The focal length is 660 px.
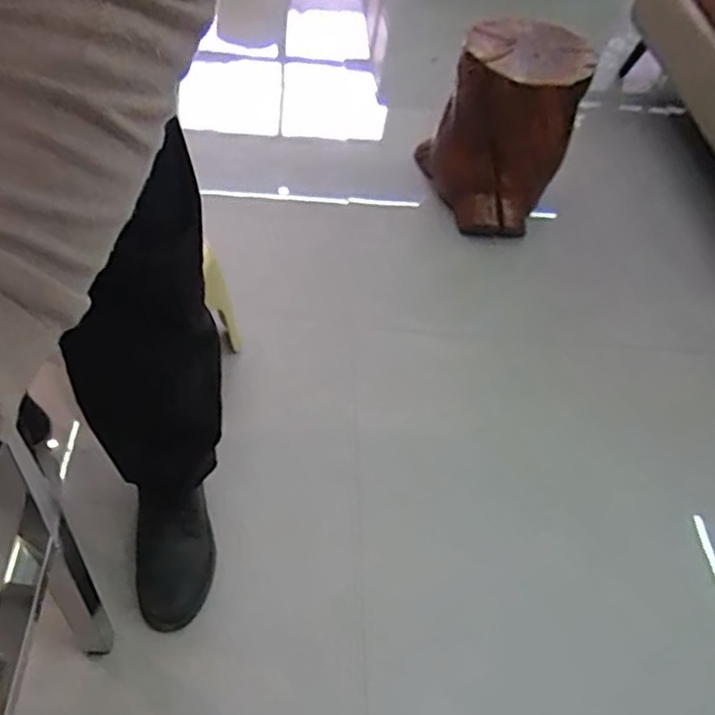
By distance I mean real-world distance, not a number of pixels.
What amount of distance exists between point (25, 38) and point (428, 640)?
802 millimetres

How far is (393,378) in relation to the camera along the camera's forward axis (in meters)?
1.20

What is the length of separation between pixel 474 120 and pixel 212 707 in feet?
3.35

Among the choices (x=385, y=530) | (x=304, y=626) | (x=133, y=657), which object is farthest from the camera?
(x=385, y=530)

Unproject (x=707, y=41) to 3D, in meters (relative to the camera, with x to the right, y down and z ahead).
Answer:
(0.644, -0.574, 1.431)

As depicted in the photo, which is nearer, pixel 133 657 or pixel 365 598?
pixel 133 657

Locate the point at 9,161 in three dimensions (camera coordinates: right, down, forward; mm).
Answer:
(-113, -63, 215)

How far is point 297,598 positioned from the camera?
2.732ft

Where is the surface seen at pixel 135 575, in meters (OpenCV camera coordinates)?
(-0.277, 0.271, 0.769)

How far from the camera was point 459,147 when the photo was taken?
126.7 centimetres

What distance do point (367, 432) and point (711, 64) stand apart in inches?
38.08

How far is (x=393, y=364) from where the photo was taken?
4.026 ft

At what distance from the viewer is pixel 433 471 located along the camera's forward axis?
1.05 meters

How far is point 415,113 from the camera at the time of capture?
2.10 m

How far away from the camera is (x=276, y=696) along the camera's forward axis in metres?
0.73

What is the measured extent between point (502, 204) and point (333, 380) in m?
0.45

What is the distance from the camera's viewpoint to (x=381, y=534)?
941 mm

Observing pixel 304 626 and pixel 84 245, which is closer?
pixel 84 245

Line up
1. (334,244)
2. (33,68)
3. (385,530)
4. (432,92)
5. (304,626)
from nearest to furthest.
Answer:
(33,68) → (304,626) → (385,530) → (334,244) → (432,92)

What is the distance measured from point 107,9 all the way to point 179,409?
528mm

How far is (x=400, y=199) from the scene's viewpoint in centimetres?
181.1

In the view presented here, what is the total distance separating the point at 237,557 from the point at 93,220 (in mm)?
691

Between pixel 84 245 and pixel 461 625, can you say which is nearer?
pixel 84 245
